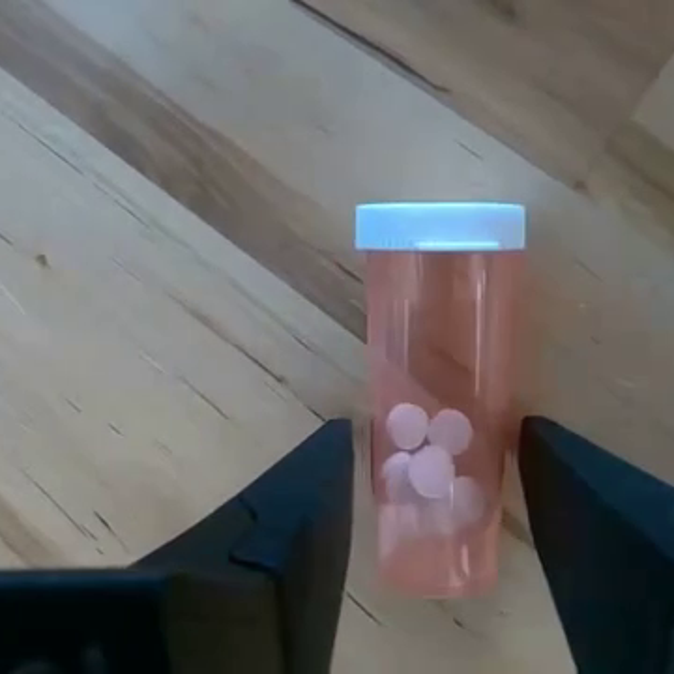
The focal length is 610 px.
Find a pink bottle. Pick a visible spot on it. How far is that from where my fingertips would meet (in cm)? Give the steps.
Where the fingertips would meet: pixel (449, 441), depth ~ 10.9 cm
Pink bottle: pixel (435, 403), depth ~ 10.0 cm
Ahead = object depth - fingertip depth = 10.0 - 10.9 = -0.9 cm
Right of the fingertips ~ -0.3 cm
Down from the fingertips ~ -0.8 cm
Total distance = sqrt(ahead**2 + right**2 + down**2) = sqrt((-0.9)**2 + (-0.3)**2 + (-0.8)**2) = 1.2 cm
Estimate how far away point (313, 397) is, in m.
0.12
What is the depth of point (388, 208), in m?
0.09
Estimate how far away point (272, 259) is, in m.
0.12
